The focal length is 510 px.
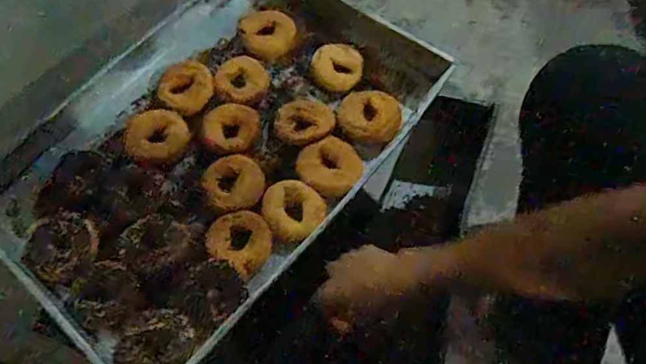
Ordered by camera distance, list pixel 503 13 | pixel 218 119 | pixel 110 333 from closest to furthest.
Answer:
pixel 110 333 < pixel 218 119 < pixel 503 13

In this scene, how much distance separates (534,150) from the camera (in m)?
0.527

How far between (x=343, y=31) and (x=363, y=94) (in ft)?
0.393

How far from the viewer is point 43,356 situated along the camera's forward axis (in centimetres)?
57.6

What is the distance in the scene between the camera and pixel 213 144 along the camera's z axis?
727 millimetres

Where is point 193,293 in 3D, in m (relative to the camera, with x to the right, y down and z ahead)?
(-0.165, 0.140, 0.639)

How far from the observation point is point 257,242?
67.3 centimetres

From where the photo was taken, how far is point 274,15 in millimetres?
815

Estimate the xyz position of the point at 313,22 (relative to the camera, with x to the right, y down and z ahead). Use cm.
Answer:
(-1.7, -25.9, 80.6)

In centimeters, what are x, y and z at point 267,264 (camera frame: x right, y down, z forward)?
(-7.3, 10.6, 65.9)

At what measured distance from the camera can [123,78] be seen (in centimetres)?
78.4

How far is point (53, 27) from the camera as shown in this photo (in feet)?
3.277

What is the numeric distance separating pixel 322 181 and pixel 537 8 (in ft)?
1.960

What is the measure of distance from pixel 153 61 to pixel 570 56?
0.612m

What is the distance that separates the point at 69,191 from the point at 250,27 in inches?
14.85

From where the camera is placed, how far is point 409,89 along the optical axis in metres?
0.794

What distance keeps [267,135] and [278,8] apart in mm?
237

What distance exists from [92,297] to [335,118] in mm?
409

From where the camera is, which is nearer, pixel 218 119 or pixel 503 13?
pixel 218 119

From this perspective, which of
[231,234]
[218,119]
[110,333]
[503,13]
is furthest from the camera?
[503,13]

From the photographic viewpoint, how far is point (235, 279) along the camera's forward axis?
648 mm

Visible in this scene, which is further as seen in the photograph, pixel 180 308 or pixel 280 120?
pixel 280 120

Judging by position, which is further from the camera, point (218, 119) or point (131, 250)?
point (218, 119)
